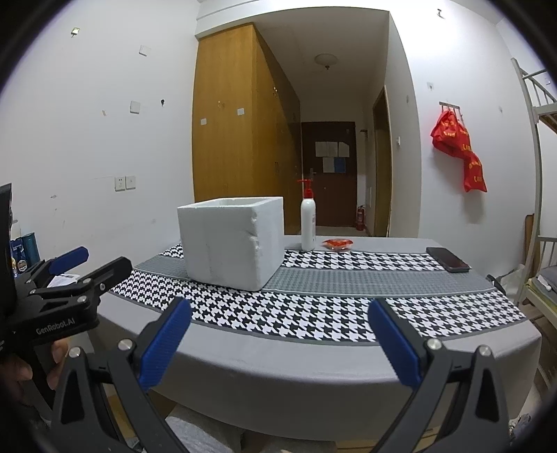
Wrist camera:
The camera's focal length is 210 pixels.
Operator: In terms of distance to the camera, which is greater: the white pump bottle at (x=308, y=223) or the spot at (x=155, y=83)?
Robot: spot at (x=155, y=83)
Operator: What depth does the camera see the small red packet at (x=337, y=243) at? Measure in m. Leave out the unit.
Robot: 0.594
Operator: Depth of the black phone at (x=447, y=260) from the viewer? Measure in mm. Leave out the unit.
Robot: 432
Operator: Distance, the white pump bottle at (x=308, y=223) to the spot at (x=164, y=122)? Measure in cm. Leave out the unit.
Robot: 147.2
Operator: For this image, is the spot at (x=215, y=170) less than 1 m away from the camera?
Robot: no
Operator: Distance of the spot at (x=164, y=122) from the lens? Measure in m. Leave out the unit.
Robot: 1.297
